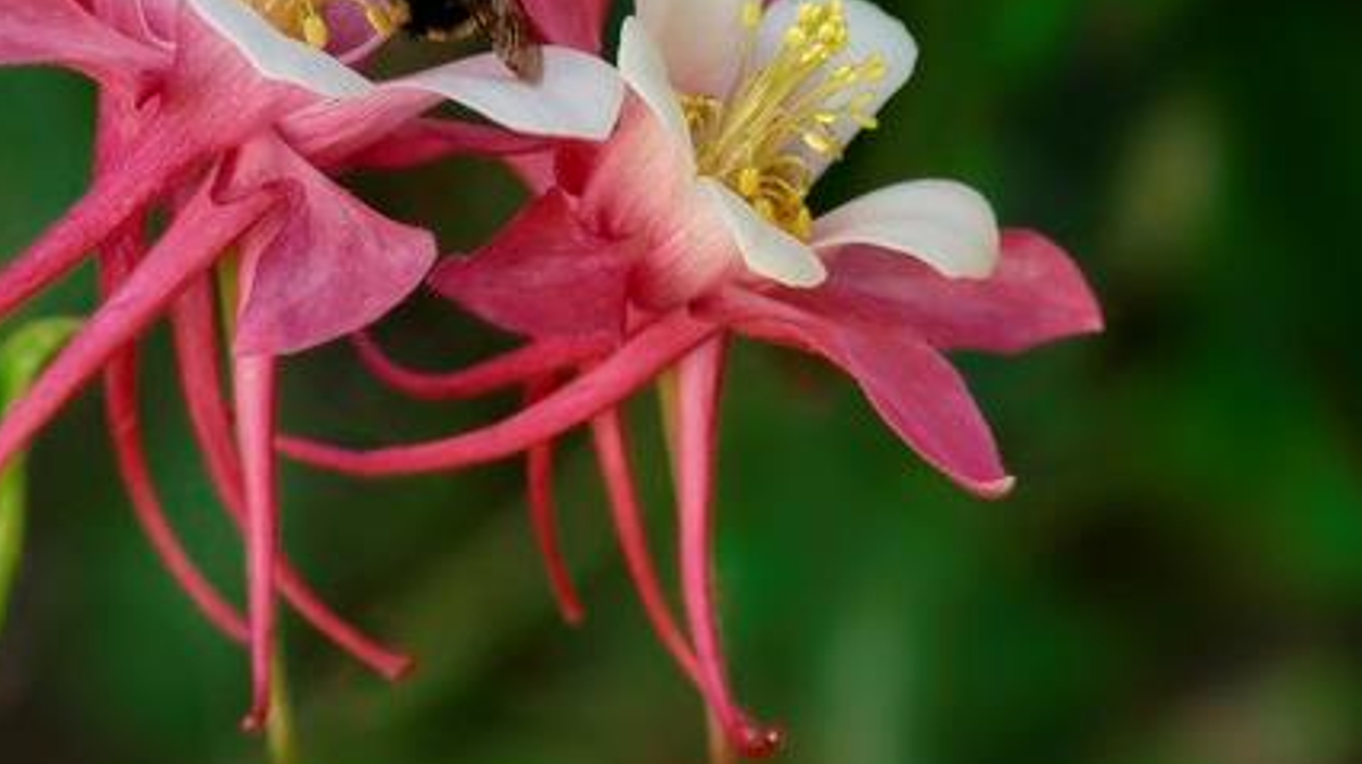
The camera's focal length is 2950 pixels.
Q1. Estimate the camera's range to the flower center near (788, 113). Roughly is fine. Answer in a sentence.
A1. It's about 23 centimeters away.

